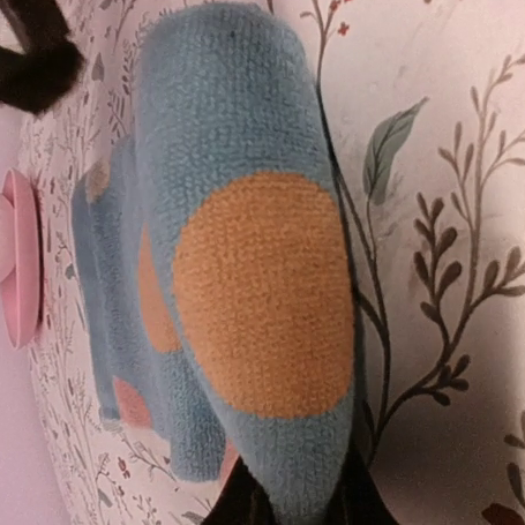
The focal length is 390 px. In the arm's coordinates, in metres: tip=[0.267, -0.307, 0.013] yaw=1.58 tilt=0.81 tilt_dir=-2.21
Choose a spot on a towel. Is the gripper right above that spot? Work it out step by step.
Towel: pixel (214, 260)
Spot straight below the gripper: (325, 427)
Error right in the picture: about 0.008 m (measured in the arm's xy plane; from this camera angle, the point appears left of the landing spot)
Error up in the picture: about 0.049 m
Picture right, in the arm's axes = (cos(yaw), sin(yaw)) = (cos(1.58), sin(1.58)) = (-0.009, 1.000)
Picture up, in the arm's axes = (-sin(yaw), cos(yaw)) = (-1.000, -0.009)
Move = error right * picture right + error up * picture up = 0.008 * (-0.009, 1.000) + 0.049 * (-1.000, -0.009) = (-0.049, 0.008) m
Goal = tip + move = (0.267, -0.307) + (-0.049, 0.008) = (0.218, -0.299) m
Distance to move = sqrt((-0.049)^2 + 0.008^2) = 0.050 m
Lined up (within 0.02 m)? 0.050 >= 0.02, so no
